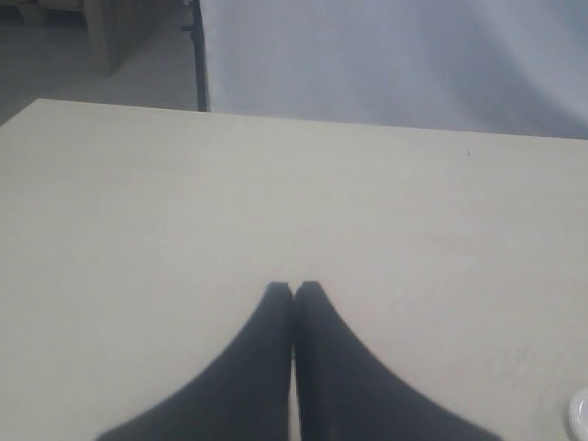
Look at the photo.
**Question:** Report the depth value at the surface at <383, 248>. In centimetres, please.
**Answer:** 44.2 cm

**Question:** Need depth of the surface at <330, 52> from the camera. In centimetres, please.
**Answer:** 88.5 cm

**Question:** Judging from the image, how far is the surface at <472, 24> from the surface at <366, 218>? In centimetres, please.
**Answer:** 55.6 cm

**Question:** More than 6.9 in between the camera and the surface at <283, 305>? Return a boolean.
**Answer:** false

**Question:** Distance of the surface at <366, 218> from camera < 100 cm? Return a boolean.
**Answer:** true

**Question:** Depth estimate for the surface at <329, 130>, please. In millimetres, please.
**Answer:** 635 mm

